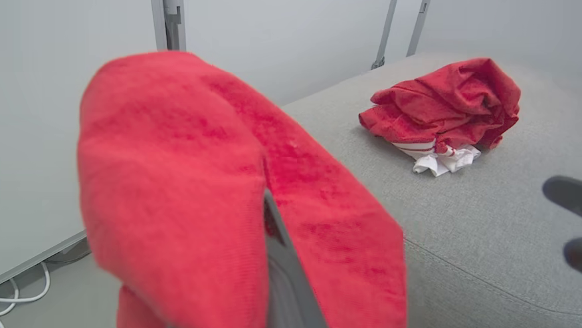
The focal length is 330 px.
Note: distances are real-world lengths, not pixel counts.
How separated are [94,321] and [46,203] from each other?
250 millimetres

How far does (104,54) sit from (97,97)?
0.578 metres

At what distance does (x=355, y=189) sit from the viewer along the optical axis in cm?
11.5

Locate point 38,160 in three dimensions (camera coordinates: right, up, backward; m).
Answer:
(-0.456, 0.007, -0.539)

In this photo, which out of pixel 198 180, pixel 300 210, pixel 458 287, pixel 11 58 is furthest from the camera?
pixel 11 58

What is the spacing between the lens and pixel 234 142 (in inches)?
3.62

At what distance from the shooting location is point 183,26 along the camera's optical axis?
68.4cm

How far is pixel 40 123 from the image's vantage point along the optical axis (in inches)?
20.43

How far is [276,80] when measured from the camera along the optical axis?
3.352 feet

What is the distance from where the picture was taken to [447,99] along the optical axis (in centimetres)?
41.4

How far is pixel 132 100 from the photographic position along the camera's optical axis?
93mm

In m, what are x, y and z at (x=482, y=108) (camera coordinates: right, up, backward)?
(0.235, 0.068, -0.425)

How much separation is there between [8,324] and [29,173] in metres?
0.305

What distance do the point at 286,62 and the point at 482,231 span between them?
788 millimetres

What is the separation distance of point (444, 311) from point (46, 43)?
0.672m

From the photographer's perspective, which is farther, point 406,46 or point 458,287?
point 406,46

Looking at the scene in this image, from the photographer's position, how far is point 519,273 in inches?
13.44

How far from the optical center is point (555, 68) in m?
1.027

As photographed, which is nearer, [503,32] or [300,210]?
[300,210]

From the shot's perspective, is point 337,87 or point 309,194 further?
point 337,87

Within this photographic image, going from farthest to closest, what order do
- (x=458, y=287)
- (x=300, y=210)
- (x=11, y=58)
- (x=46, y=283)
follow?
(x=46, y=283)
(x=11, y=58)
(x=458, y=287)
(x=300, y=210)

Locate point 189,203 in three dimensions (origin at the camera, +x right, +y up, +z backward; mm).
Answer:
(-22, -9, -70)

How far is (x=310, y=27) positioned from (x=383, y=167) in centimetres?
73.6
